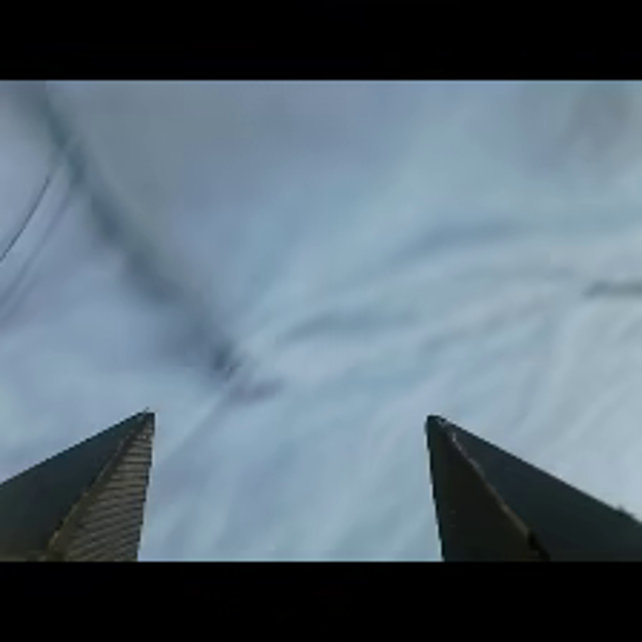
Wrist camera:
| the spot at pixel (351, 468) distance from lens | 11 inches |
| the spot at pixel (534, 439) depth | 13 inches |
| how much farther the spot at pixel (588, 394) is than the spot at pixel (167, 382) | 4 inches |
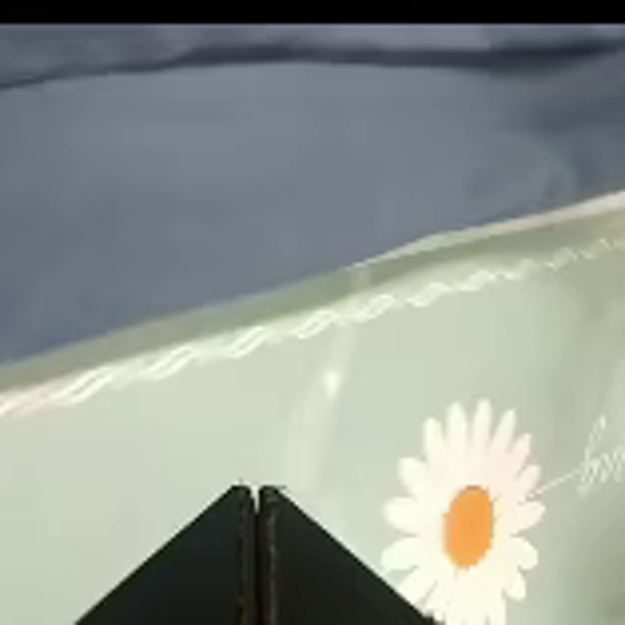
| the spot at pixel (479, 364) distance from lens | 18 inches |
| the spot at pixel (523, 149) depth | 19 inches |
